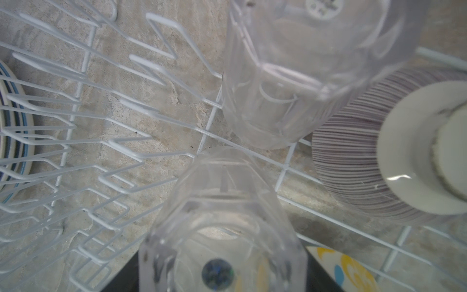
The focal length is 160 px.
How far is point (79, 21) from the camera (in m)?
0.193
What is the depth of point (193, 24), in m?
0.175
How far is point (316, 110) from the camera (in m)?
0.071
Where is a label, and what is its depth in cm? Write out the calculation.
Position in the image: (323, 9)
Edge pixels: (307, 10), (341, 10)
Span in the image = 341 − 307 = 34 px
Physical span ≈ 1.2 cm
Distance = focal length × physical span / span in the image = 160 × 1.2 / 34 = 5.6 cm
